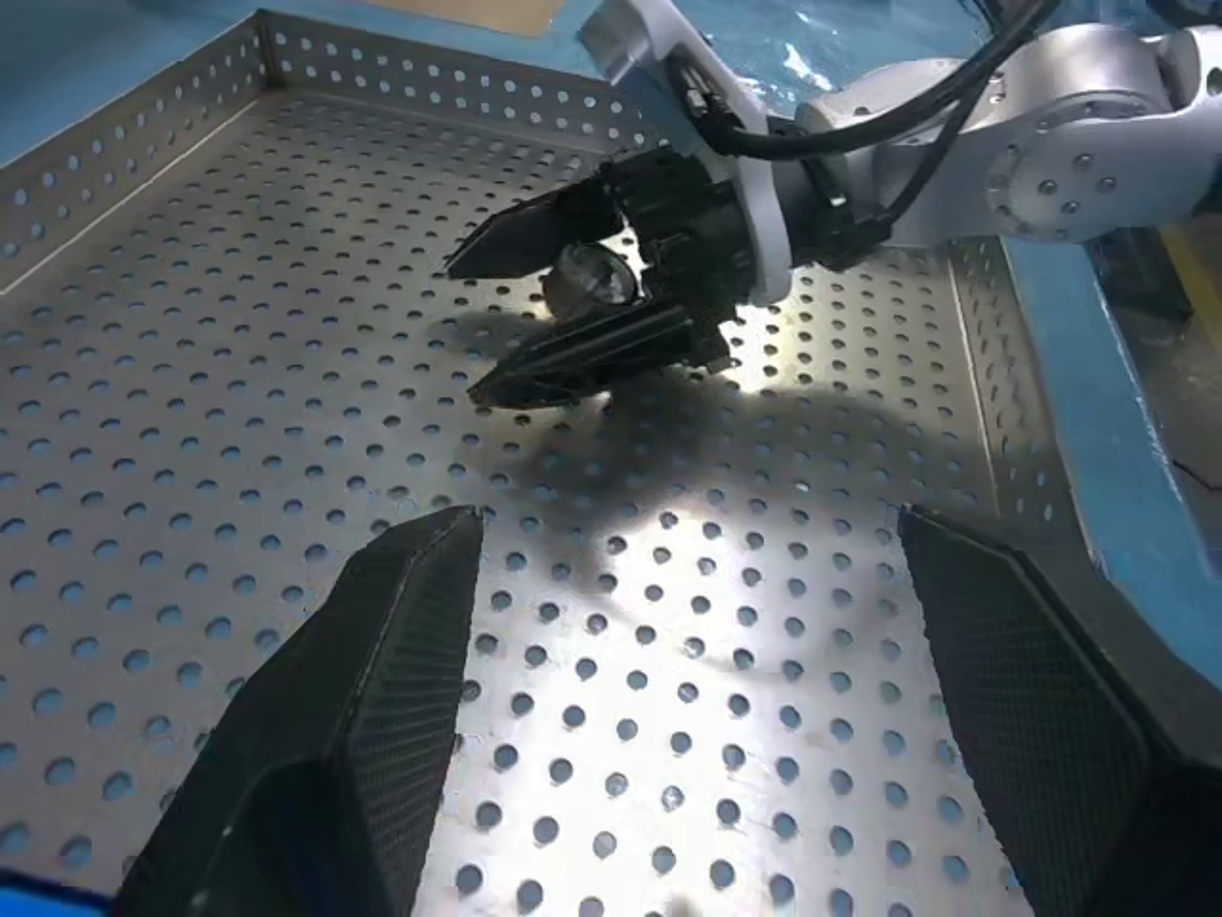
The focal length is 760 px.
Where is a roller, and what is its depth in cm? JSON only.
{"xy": [594, 283], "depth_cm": 28.3}
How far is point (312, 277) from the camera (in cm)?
31.4
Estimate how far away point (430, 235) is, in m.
0.345
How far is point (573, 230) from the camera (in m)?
0.300
